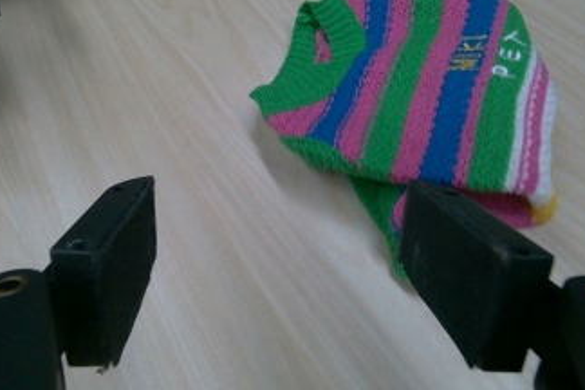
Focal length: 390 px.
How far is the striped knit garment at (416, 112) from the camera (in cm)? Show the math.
Physical size ≈ 13.6 cm
Edges: (284, 142), (550, 82)
Size in pixels = √((550 − 284)² + (142 − 82)²) = 273 px
Distance from the camera = focal length × physical size ÷ size in pixels = 390 × 13.6 ÷ 273 = 19.4 cm
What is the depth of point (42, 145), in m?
0.264
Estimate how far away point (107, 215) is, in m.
0.078
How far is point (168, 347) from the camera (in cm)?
19.6
